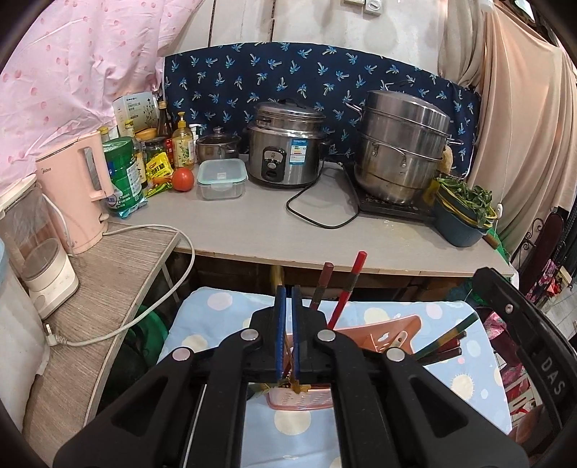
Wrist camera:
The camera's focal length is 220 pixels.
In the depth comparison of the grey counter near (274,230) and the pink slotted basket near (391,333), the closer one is the pink slotted basket.
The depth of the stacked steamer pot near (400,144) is 50.4cm.
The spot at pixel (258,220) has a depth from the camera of 55.5cm.
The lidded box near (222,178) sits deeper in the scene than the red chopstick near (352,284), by 39.3cm.
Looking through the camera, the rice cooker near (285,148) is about 60.9cm away.
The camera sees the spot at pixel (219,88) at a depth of 75.1cm.
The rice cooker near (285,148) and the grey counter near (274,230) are 25.5cm apart.
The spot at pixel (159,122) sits 67.3cm from the camera.
